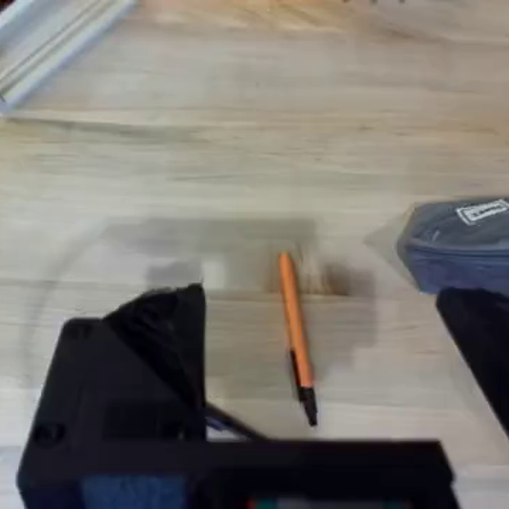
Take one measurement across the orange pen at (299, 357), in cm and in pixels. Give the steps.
Real span ≈ 14.7 cm
Endpoints: (282, 252), (311, 425)
Span in pixels = √((311 − 282)² + (425 − 252)²) = 175 px
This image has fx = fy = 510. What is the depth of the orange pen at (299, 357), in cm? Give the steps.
Distance = focal length × real span / span in pixels = 510 × 14.7 / 175 = 42.8 cm
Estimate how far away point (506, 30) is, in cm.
45.1
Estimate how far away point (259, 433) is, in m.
0.436
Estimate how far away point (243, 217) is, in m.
0.441
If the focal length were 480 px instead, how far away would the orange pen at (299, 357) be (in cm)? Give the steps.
Distance = focal length × real span / span in pixels = 480 × 14.7 / 175 = 40.3 cm
